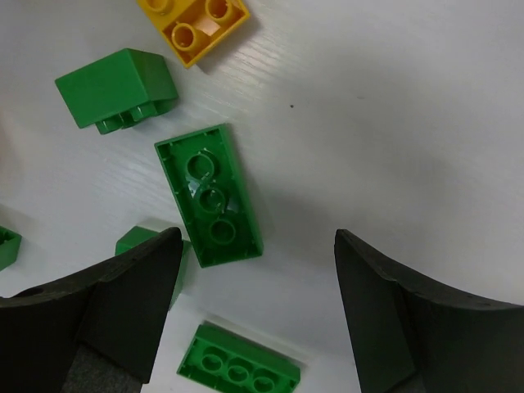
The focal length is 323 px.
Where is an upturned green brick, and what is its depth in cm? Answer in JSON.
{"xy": [209, 196], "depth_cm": 14.9}
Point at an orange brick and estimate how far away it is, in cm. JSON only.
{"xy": [193, 25], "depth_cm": 12.0}
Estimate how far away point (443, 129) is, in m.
0.138
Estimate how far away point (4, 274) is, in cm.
18.5
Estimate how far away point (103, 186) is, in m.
0.161
